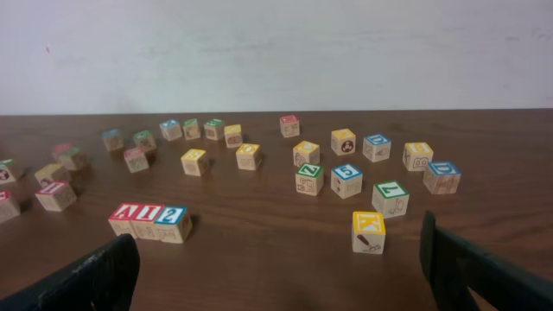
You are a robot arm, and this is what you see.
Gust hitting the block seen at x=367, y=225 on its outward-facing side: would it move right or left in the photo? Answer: Left
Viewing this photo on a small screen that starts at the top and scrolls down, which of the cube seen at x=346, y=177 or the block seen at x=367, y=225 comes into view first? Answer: The cube
